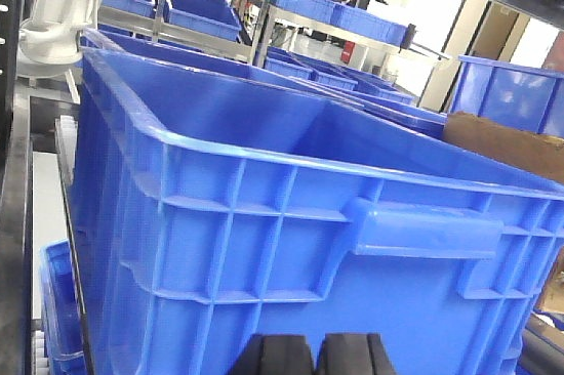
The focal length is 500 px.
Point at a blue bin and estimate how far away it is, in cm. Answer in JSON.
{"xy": [297, 236], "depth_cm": 27.0}
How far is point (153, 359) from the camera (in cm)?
26.4
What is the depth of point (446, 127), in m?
0.783
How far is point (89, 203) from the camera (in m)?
0.433
